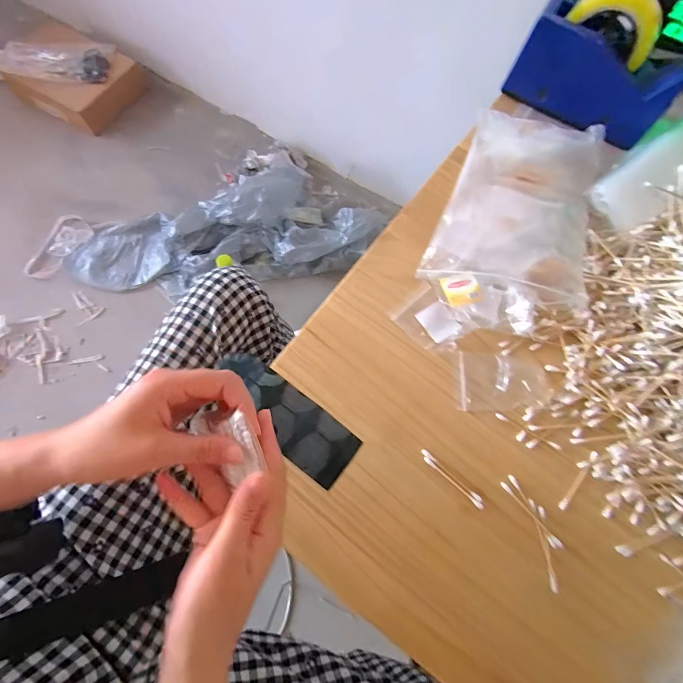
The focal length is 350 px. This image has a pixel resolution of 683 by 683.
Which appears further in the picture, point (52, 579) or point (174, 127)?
point (174, 127)

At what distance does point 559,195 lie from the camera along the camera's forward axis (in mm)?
440

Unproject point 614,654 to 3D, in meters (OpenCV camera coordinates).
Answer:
(0.252, 0.289, 0.326)

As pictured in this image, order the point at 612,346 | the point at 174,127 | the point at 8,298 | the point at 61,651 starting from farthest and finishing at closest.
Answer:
the point at 174,127 → the point at 8,298 → the point at 612,346 → the point at 61,651

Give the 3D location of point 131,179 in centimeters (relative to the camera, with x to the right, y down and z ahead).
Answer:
(-65.4, -50.2, 109.6)

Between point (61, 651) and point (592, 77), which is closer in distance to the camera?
point (61, 651)

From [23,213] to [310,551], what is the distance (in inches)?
51.24

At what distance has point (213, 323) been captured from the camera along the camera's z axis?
0.406 meters

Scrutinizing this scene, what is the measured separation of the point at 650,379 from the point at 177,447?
45.1 centimetres

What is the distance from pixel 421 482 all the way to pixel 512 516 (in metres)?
0.096

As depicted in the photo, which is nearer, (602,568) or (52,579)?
(52,579)

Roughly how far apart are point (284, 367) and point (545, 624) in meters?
0.356

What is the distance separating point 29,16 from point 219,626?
195.5 centimetres

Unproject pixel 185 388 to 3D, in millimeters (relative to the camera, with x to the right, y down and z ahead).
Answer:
(-105, 32, 236)

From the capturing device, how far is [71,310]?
96.3 centimetres

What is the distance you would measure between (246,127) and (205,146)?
0.145m

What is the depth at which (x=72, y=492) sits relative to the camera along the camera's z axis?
32.8 cm

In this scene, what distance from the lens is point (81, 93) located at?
1.068 meters

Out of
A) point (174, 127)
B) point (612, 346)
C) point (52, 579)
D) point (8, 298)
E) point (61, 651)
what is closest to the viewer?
point (61, 651)

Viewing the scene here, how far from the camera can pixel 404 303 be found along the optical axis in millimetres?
417

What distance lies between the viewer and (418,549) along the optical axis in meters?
0.347

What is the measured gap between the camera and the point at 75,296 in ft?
3.176

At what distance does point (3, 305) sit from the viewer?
3.151ft
